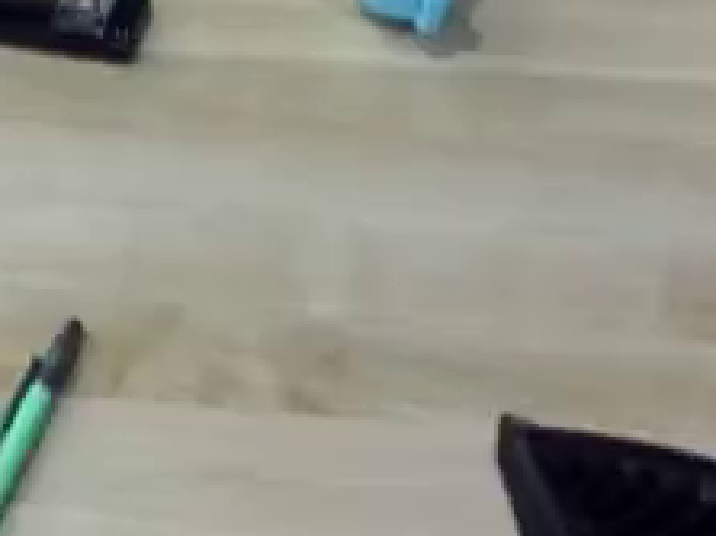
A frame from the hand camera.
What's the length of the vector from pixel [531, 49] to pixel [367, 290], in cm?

Close to 15.5 centimetres.

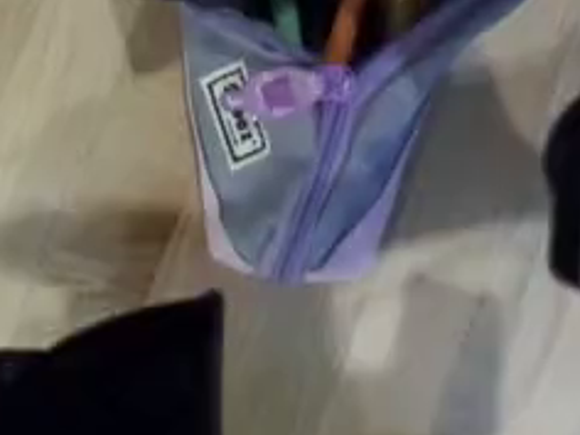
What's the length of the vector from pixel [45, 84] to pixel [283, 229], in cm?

Close to 12.9 centimetres.

